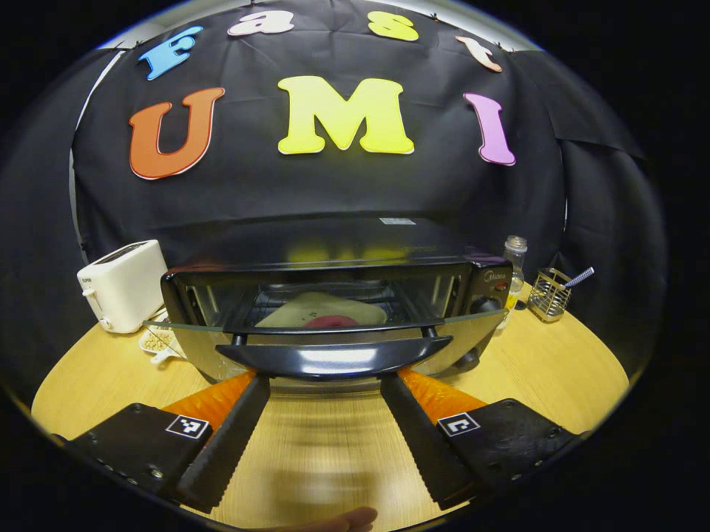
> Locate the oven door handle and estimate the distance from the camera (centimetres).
333,358, 11.1 centimeters
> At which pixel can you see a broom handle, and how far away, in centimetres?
I can't tell, because I don't see any broom handle.
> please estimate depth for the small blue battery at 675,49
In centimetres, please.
I can't tell, because I don't see any small blue battery.
